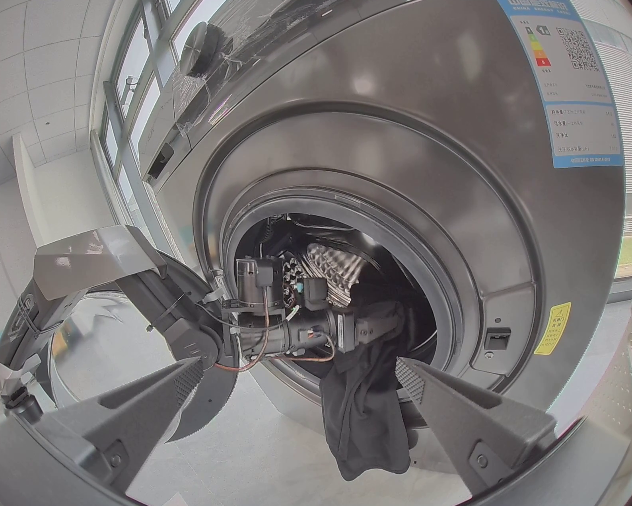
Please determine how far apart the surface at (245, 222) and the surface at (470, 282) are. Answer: Roughly 22.4 centimeters.
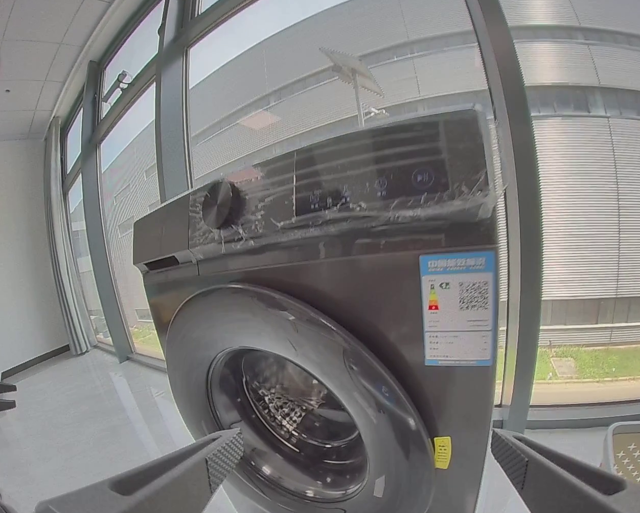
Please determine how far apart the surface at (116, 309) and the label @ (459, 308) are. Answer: Roughly 271.4 centimeters.
